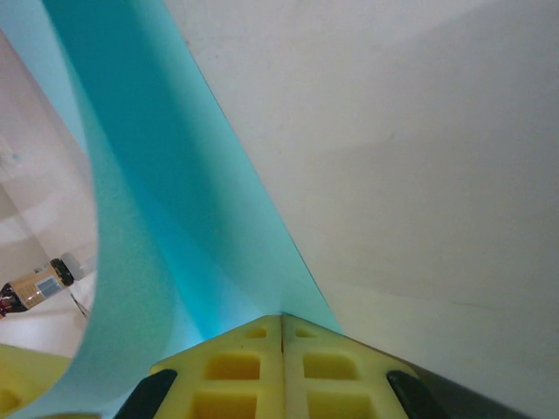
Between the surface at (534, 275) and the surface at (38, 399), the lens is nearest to the surface at (534, 275).
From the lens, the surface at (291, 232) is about 2.8 inches away.
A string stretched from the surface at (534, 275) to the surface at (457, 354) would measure 0.9 inches.
